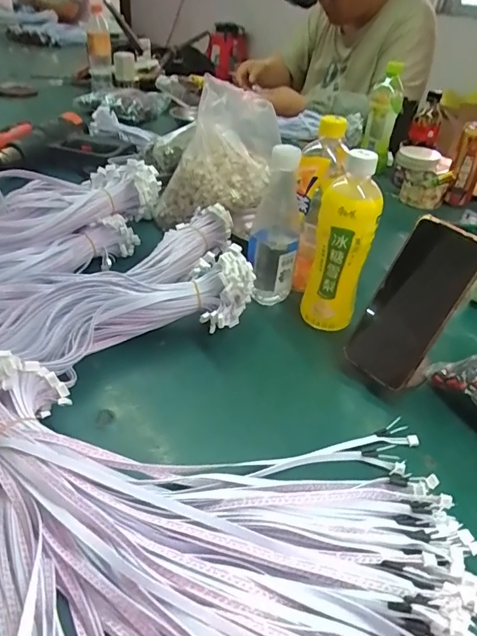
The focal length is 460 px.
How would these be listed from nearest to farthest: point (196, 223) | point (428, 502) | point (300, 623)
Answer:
point (300, 623) < point (428, 502) < point (196, 223)

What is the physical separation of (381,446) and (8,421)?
317 mm

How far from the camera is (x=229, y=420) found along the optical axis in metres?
0.485

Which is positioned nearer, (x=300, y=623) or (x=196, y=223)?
(x=300, y=623)

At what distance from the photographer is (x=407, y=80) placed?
3.700 ft

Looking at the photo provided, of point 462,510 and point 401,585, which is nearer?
point 401,585

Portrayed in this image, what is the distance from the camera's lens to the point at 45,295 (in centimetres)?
47.1

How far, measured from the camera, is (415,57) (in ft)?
3.700

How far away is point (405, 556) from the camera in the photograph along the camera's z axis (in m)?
0.328

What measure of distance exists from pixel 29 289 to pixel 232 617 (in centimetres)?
38.0

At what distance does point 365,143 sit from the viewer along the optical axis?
37.68 inches

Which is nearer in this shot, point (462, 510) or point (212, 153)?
point (462, 510)

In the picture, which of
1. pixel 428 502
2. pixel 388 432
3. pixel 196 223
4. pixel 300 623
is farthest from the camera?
pixel 196 223

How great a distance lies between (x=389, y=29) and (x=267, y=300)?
3.054 feet

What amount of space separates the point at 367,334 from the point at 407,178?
518mm

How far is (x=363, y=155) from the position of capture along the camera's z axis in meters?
0.458

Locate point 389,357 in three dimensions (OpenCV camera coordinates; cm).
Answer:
(15.1, 3.9, 46.5)

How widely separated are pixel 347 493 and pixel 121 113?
1118mm

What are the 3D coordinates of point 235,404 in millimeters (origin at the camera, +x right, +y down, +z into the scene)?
(-3, 93, 496)

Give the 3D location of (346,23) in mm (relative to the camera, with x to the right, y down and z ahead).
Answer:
(283, -767, 1209)

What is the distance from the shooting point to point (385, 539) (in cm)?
34.1

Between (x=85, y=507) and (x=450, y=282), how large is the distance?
367mm

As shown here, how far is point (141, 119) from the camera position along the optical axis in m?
1.196
